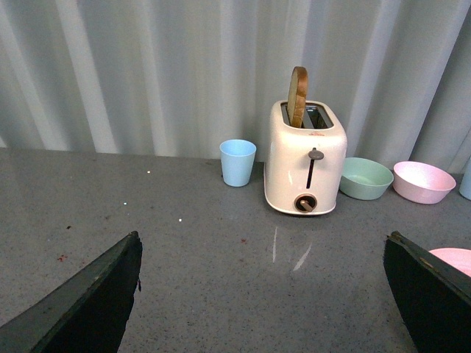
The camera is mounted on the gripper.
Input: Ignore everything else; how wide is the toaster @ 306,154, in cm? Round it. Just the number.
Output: 13
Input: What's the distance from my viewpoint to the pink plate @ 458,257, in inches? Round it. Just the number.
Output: 17
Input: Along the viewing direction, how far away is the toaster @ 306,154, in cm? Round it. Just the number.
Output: 48
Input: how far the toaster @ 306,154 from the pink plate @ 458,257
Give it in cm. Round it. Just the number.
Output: 27
